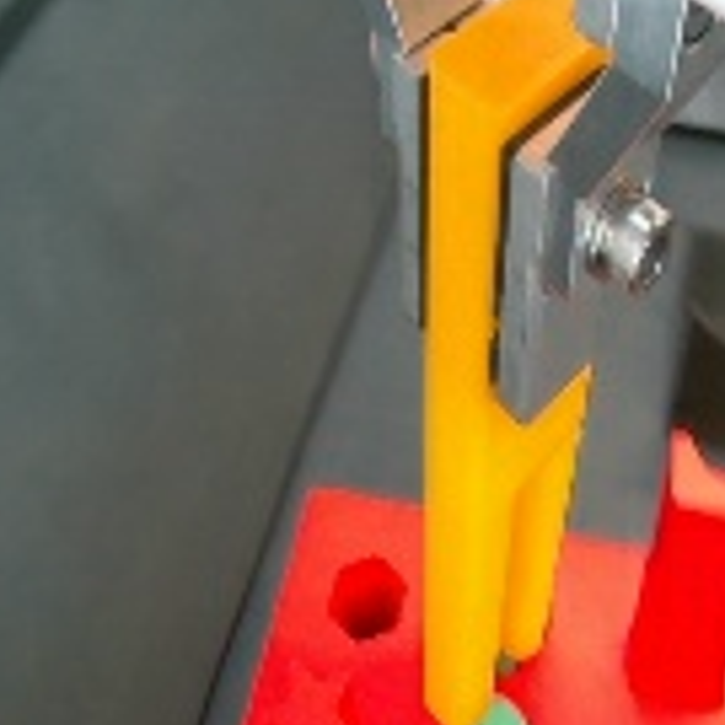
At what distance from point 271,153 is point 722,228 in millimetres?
309

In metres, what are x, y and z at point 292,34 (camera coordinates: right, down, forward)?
(-0.045, -0.161, 0.586)

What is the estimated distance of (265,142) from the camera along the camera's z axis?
0.54 metres

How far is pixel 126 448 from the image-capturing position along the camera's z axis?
0.43 m

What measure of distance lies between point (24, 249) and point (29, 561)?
11.4 centimetres

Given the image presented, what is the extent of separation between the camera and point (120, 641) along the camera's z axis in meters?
0.40

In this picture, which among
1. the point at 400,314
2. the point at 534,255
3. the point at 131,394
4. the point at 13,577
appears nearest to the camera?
the point at 534,255

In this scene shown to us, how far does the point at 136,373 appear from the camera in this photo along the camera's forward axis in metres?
0.44

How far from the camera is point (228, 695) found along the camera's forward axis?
1.390 feet

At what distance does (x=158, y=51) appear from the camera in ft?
1.66

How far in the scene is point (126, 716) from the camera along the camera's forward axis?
1.275 ft

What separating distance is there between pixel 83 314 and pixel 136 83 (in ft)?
0.38

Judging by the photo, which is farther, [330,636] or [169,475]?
[169,475]

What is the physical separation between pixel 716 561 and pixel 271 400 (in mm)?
275

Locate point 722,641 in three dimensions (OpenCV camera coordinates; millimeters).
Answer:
(142, 82, 313)

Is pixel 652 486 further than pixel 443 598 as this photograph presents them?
Yes

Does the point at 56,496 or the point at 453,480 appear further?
the point at 56,496

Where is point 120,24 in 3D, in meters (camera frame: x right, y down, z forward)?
(-0.131, -0.138, 0.494)

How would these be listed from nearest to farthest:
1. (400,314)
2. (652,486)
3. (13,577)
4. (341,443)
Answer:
(13,577) < (652,486) < (341,443) < (400,314)

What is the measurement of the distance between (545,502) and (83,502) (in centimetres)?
27.4

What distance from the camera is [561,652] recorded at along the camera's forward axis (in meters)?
0.36

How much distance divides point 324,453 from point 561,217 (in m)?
0.39

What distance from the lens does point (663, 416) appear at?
49.3cm
